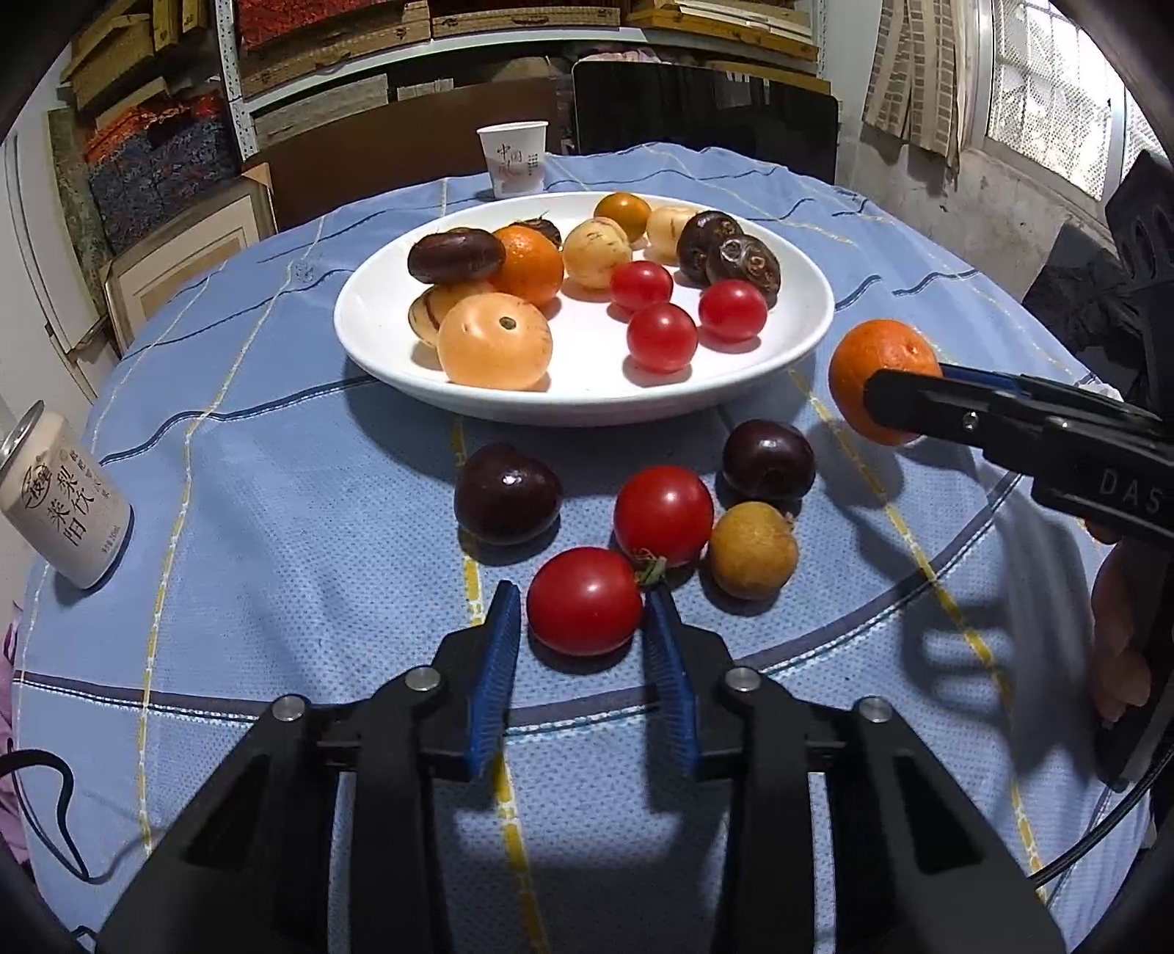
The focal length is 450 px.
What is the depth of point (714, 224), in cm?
21.8
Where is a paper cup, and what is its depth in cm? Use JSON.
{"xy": [513, 158], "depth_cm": 36.0}
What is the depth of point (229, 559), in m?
0.139
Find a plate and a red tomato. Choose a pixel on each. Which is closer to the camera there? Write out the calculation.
Plate: pixel (587, 410), depth: about 13.4 cm
Red tomato: pixel (585, 601), depth: about 10.9 cm
Compare the depths: 10.9 < 13.4
Answer: red tomato
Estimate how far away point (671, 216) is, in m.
0.240
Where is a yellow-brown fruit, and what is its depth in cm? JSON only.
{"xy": [751, 551], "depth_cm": 11.8}
